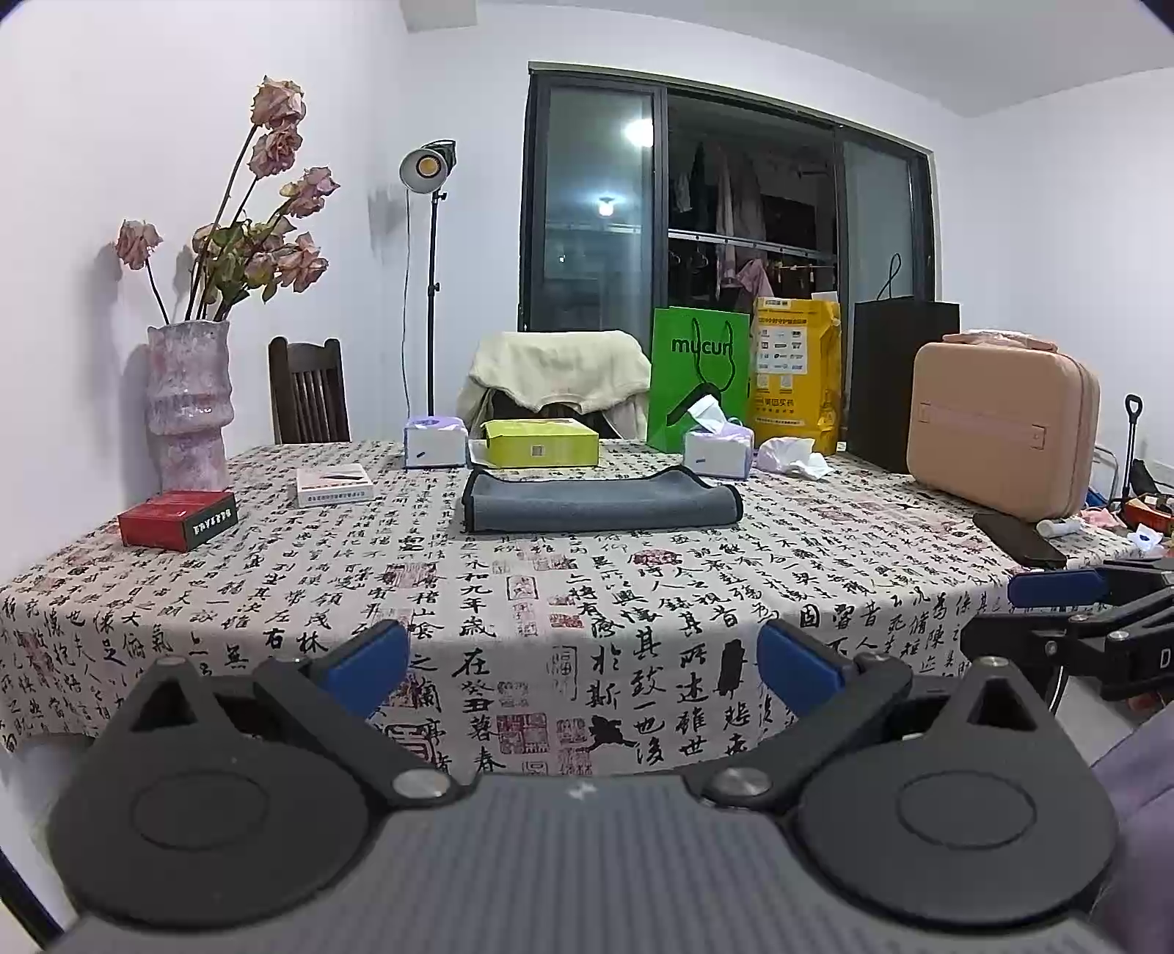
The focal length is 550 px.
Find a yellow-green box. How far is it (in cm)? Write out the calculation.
Location: (541, 442)
Edges: (486, 444), (599, 441)
Size in the image = √((599 − 486)² + (444 − 441)²) = 113 px
Physical size ≈ 17.5 cm
Distance = focal length × physical size / size in the image = 550 × 17.5 / 113 = 85.2 cm
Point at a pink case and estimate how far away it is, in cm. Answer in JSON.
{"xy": [1001, 430], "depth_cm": 58.4}
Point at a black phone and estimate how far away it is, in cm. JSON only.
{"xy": [1020, 537], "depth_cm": 49.5}
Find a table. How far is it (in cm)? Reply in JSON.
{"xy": [513, 587], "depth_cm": 41.3}
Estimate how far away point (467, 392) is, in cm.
173.8
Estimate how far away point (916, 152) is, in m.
2.356
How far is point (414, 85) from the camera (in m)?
1.894
